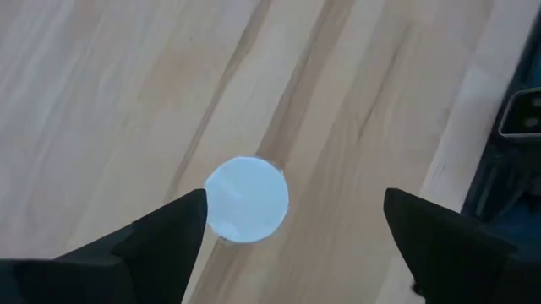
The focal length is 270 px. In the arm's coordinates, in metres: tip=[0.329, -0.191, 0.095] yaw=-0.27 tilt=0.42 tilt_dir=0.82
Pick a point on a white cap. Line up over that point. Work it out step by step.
White cap: at (246, 200)
Where the gripper would land: (278, 192)
Offset right in the picture ≈ -0.017 m
Offset up in the picture ≈ -0.004 m
Picture right, in the arm's axes = (cos(yaw), sin(yaw)) = (cos(-0.27), sin(-0.27)) = (0.964, -0.267)
Picture up, in the arm's axes = (-sin(yaw), cos(yaw)) = (0.267, 0.964)
Move = offset right × picture right + offset up × picture up = -0.017 × (0.964, -0.267) + (-0.004) × (0.267, 0.964) = (-0.017, 0.001) m
Goal = tip + move = (0.329, -0.191) + (-0.017, 0.001) = (0.312, -0.190) m
Length of the move = √((-0.017)² + 0.001²) = 0.017 m
Lined up already (within 0.02 m)? 0.017 < 0.02, so yes
